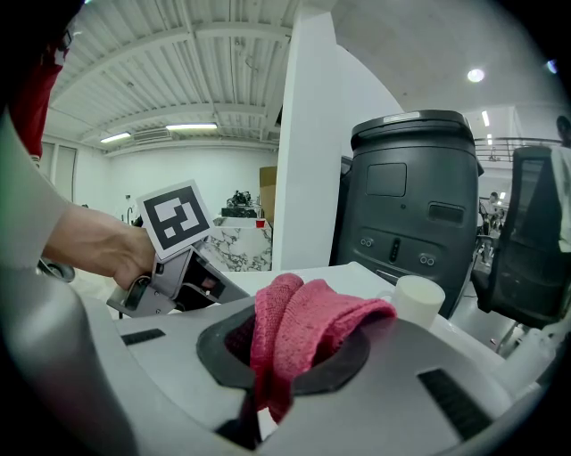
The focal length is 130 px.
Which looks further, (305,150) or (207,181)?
(207,181)

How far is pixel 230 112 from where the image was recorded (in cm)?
225.2

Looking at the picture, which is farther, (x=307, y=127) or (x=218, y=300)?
(x=307, y=127)

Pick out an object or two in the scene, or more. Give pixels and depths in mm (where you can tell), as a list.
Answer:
- white cup [417,300]
- cloth [298,332]: 55 mm

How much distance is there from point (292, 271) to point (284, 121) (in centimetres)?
66.3

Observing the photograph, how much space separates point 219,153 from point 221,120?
1.047 meters

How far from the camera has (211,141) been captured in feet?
10.450

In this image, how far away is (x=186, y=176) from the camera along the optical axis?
129.00 inches

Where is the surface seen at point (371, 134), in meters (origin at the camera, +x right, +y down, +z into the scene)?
(0.334, -0.374, 0.420)

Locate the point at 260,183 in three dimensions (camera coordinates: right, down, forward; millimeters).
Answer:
(-345, -552, 1626)

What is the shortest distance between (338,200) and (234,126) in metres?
3.746

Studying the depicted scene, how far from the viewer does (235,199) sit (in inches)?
94.62

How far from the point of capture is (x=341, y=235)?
0.627m

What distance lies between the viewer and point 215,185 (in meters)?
3.560

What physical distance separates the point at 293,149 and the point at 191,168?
425.3 centimetres

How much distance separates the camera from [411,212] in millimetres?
359

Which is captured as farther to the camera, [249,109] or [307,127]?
[249,109]

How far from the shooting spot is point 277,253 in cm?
63.0
